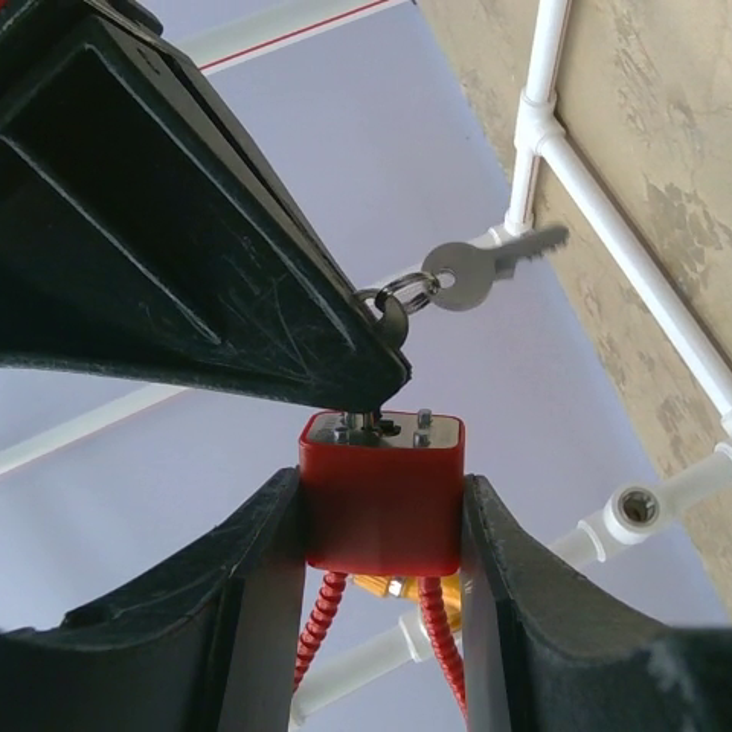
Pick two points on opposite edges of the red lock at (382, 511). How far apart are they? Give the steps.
Actual size ≈ 3.2 cm
Endpoints: (382, 415), (382, 575)
Apparent size = 575 - 415 = 160 px
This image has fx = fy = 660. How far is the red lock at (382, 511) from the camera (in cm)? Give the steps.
Depth = focal length · actual size / apparent size = 660 · 3.2 / 160 = 13.2 cm
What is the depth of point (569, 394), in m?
0.814
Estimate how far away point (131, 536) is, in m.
0.726
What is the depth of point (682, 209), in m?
0.509
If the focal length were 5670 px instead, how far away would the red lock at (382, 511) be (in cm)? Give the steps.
Depth = focal length · actual size / apparent size = 5670 · 3.2 / 160 = 113.4 cm
